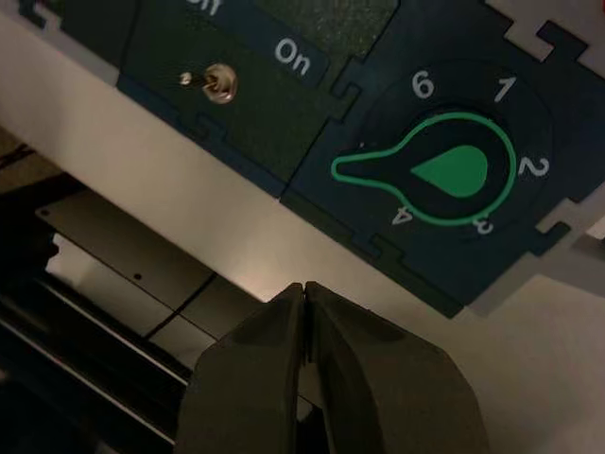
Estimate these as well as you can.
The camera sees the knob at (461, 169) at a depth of 5.8 inches.
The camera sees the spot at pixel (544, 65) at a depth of 5.7 inches.
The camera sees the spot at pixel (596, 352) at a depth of 10.8 inches.
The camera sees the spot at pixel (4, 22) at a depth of 11.4 inches.
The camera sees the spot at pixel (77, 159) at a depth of 12.7 inches.
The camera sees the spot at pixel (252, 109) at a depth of 7.1 inches.
